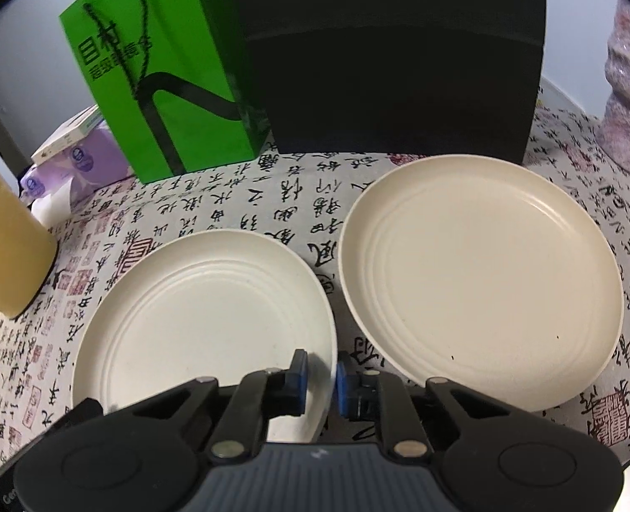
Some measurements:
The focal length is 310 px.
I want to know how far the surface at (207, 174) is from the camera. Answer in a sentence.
In this image, the depth of the surface at (207, 174) is roughly 33.8 cm.
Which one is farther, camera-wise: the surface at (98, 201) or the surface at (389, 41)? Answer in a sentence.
Comparing the surface at (98, 201) with the surface at (389, 41), the object at greater depth is the surface at (98, 201).
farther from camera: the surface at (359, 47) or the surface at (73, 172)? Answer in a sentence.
Ranking the surface at (359, 47) and the surface at (73, 172) by depth, the farther comes out as the surface at (73, 172).
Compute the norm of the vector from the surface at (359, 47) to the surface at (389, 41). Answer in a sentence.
Between the surface at (359, 47) and the surface at (389, 41), the distance is 2.6 cm.
